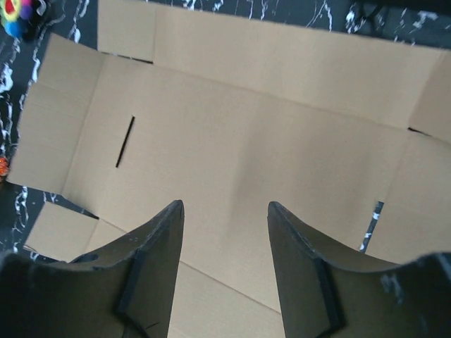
In the gripper's forward direction, the gap from the tips to the toy at column 16, row 12 measures 30.8 cm.
In the gripper's forward direction, the gap from the tips to the box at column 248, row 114 measures 12.8 cm.
For alignment with the box, the direction of travel is right.
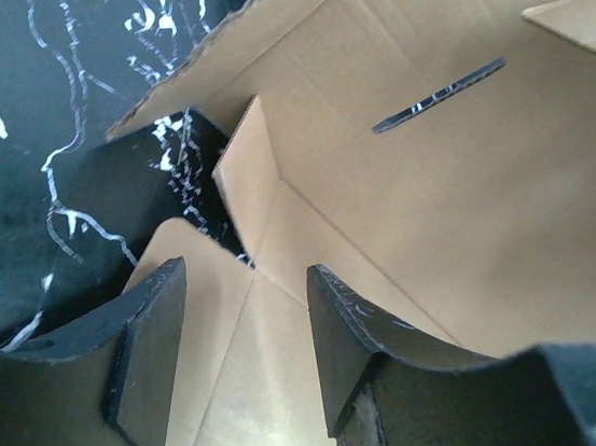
In the gripper's forward direction, the gap from the tips to the cardboard at column 456, row 215 measures 6.5 cm.
For alignment with the cardboard at column 456, row 215, the direction of travel is right.
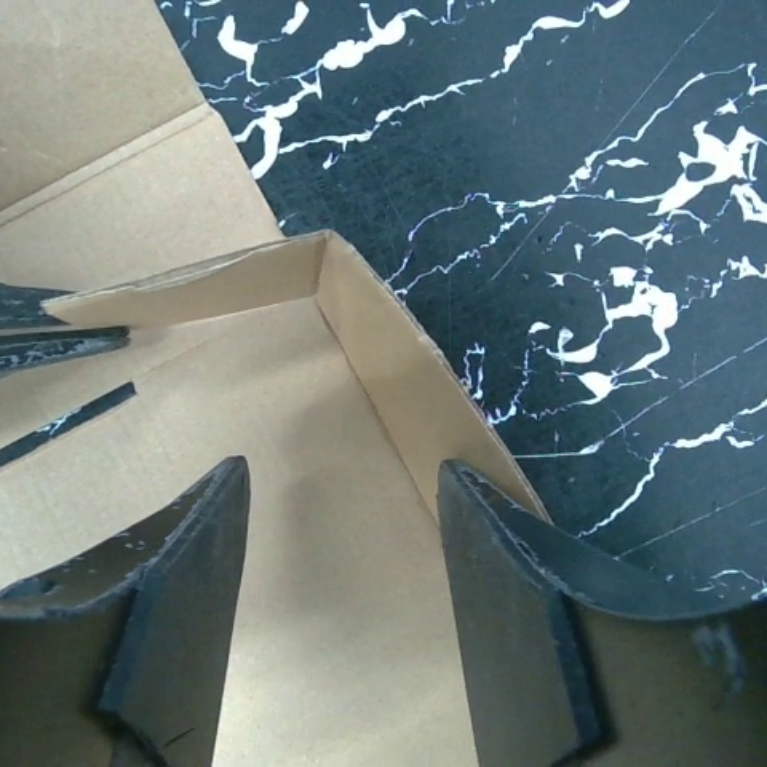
In the gripper's forward direction, the gap from the tips to the cardboard at column 274, row 352 measures 4.7 cm.
For alignment with the cardboard at column 274, row 352, the direction of travel is left.
